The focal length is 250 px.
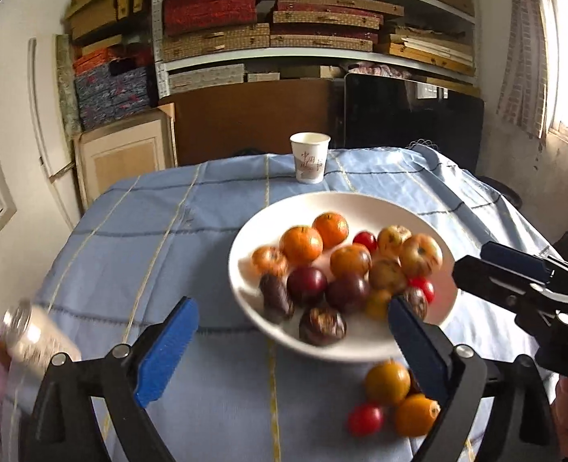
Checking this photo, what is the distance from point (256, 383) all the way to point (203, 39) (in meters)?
1.318

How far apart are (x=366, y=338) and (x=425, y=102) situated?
1369 millimetres

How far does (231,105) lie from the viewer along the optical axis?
111.4 cm

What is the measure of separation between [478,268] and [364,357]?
10.7 centimetres

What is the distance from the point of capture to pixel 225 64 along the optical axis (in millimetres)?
1057

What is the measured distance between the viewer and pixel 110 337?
0.691ft

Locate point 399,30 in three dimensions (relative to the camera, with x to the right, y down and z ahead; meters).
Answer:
(0.665, -1.180, 0.991)

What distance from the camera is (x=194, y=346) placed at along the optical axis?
0.212m

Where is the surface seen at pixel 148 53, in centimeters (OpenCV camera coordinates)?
(-79.3, -102.1, 101.4)

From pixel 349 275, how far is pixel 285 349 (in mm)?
90

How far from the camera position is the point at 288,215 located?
34.2 centimetres

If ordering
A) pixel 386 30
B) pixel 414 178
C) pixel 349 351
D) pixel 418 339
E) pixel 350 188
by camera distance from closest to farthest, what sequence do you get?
pixel 418 339 → pixel 349 351 → pixel 350 188 → pixel 414 178 → pixel 386 30

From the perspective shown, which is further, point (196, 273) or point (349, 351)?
point (196, 273)

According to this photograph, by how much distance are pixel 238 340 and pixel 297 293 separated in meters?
0.073

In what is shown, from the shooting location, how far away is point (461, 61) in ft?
3.204

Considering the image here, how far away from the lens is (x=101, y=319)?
8.93 inches

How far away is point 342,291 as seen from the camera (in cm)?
21.2

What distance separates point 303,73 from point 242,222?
3.732ft

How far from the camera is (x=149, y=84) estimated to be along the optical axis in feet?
3.407

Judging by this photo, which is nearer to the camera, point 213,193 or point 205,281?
point 205,281

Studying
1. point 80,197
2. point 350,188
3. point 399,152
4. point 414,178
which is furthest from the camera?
point 80,197

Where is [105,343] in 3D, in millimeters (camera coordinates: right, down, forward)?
(-198, 123, 203)

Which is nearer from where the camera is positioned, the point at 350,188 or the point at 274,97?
the point at 350,188
